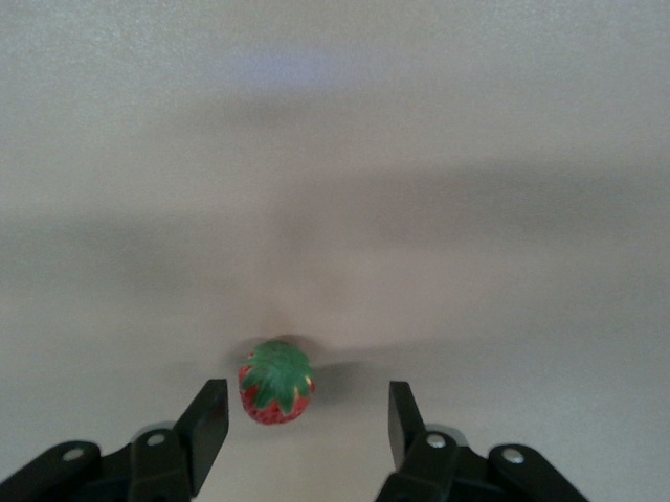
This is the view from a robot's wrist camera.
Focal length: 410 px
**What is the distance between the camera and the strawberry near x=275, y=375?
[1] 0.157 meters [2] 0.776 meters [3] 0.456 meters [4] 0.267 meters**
1

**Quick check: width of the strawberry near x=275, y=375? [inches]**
1.1 inches.

